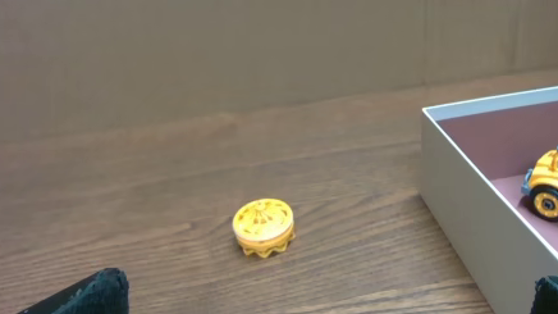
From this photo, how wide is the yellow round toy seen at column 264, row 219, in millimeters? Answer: 49 mm.
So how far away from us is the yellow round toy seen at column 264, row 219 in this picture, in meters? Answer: 0.348 m.
